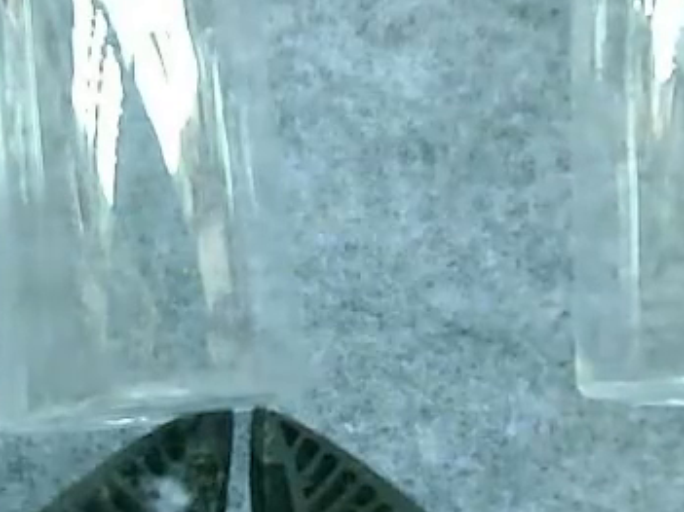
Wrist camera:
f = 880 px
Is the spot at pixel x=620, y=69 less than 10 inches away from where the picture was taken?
Yes.
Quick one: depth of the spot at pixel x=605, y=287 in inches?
5.5 inches.
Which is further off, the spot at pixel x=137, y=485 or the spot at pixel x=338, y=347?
The spot at pixel x=338, y=347.
